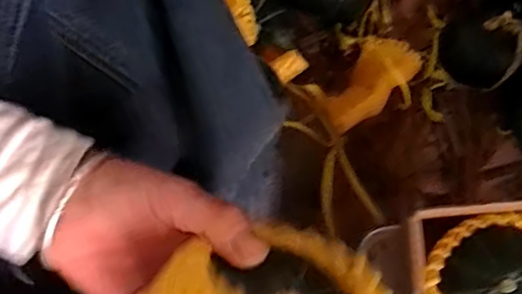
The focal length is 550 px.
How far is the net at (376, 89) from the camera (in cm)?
55.4
